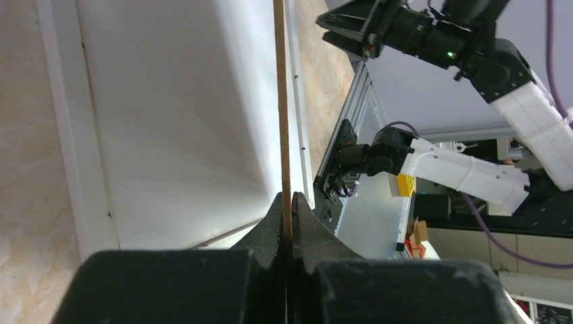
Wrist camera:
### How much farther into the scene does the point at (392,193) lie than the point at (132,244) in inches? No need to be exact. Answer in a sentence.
The range offset of the point at (392,193) beyond the point at (132,244) is 26 in.

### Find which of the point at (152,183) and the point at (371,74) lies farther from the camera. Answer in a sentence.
When the point at (152,183) and the point at (371,74) are compared by camera distance, the farther is the point at (371,74).

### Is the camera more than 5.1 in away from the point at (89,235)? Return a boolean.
true

